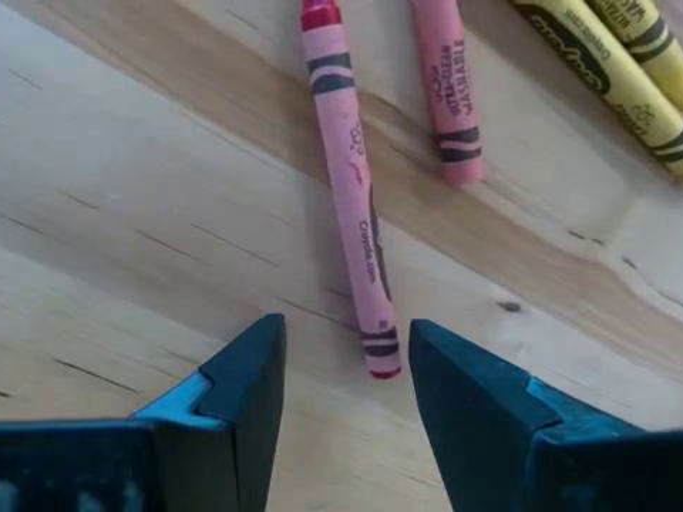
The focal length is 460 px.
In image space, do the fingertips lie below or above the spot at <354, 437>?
above
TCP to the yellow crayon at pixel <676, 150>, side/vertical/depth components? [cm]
right 7.5, then up 4.1, then forward 1.4
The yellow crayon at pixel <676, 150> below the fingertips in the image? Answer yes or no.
no
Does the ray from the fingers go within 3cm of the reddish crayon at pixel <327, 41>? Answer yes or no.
no
